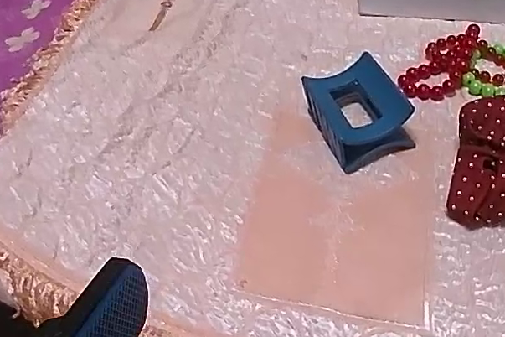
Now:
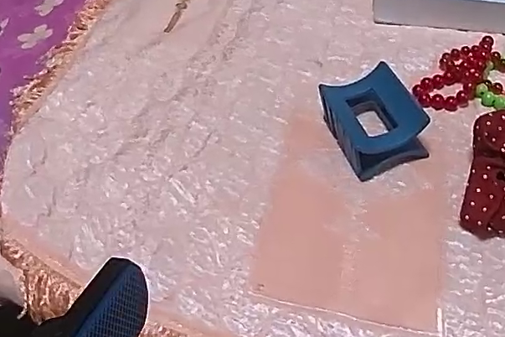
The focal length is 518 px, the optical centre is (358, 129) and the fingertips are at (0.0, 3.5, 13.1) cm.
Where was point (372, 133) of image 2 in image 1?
[356, 125]
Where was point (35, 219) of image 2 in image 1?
[20, 220]
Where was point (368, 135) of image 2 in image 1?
[352, 126]
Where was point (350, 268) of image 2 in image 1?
[334, 261]
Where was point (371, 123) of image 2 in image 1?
[355, 114]
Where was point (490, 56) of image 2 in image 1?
[477, 45]
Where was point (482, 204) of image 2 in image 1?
[469, 193]
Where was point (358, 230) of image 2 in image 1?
[343, 223]
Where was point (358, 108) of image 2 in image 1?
[343, 100]
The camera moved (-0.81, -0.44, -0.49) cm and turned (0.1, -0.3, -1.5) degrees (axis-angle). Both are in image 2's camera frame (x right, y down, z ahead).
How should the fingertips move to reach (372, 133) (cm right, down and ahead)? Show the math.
Same point in image 1: (356, 125)
Lens distortion: small
Without the rotation = (356, 125) rotated by (-0.1, 0.3, 1.5) degrees = (359, 126)
Parallax in x = 359 - 372 = -13 px
Pixels from centre = 359 - 358 = 1 px
Depth = (focal length * move right - pixels from centre * move ahead) / parallax = (518 * (-0.81) - 1 * (-0.49)) / (-13) = (-419.58 - (-0.49)) / (-13) = -419.09 / (-13) = 32.2 cm
Right of the camera = (x - centre x) * depth / focal length = (372 - 358) * 32.2 / 518 = 0.9 cm
Down from the camera = (y - centre y) * depth / focal length = (133 - 129) * 32.2 / 518 = 0.2 cm
Offset = (right, down, depth) - fingertips = (0.9, 0.2, 32.2) - (0.0, 3.5, 13.1) = (0.9, -3.3, 19.1) cm
Would closing now pinch that exact spot? no
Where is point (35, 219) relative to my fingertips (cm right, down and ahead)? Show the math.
Same point in image 1: (20, 220)
Lens distortion: too large to triangulate
Depth by eye: about 26.8 cm
Right of the camera: about -19.7 cm
Down from the camera: about 5.5 cm
Offset = (right, down, depth) - fingertips = (-19.7, 5.5, 26.8) - (0.0, 3.5, 13.1) = (-19.7, 2.0, 13.7) cm
Would closing now pinch that exact spot? no
